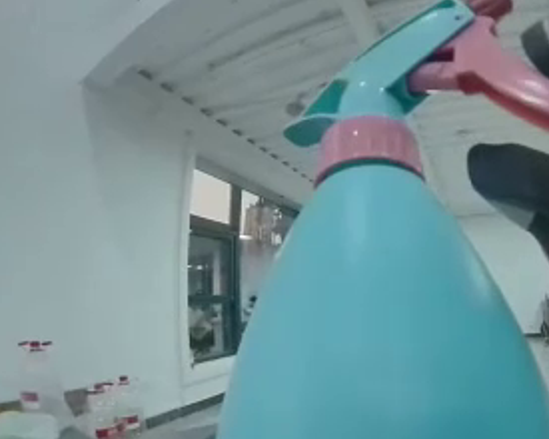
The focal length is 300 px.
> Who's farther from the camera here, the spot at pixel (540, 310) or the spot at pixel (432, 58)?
Probably the spot at pixel (540, 310).
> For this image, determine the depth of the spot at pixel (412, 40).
0.6 feet from the camera.
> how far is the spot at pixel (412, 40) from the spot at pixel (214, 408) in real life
10.4 feet or so.
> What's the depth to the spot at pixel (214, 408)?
Estimated at 8.7 feet.
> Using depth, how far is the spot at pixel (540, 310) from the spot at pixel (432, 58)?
It's about 15.1 feet.
